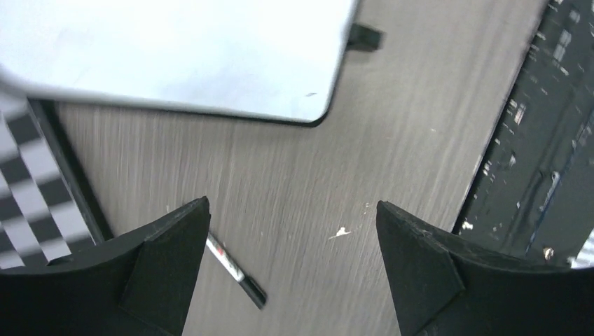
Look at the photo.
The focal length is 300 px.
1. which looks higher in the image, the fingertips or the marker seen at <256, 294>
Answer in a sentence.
In the image, the fingertips appear higher than the marker seen at <256, 294>.
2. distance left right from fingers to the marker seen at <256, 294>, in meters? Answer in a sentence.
The lateral shift required before the jaws line up with the marker seen at <256, 294> is 0.041m to the left.
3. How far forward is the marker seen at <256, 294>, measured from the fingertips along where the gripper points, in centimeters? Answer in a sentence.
The gripper's remaining advance to be level with the marker seen at <256, 294> is 2.6cm.
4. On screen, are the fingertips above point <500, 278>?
Yes.
